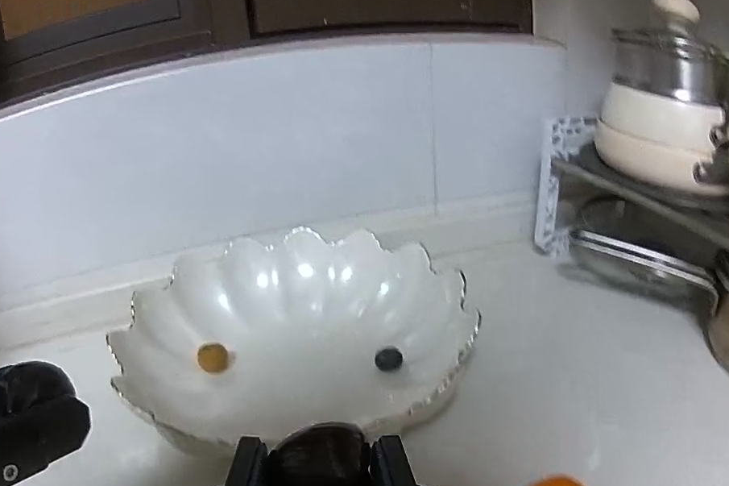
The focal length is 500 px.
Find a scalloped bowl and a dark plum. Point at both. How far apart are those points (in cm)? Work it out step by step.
Scalloped bowl: pixel (296, 279), depth ≈ 48.1 cm
Dark plum: pixel (321, 476), depth ≈ 10.8 cm
Gap across the image ≈ 7.5 cm
Depth gap = 48.1 − 10.8 = 37.3 cm
Distance = √(gap across the image² + depth gap²) = √(7.5² + 37.3²) = 38.0 cm
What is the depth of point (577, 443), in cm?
31.4
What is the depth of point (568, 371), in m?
0.38
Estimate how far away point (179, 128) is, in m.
0.44
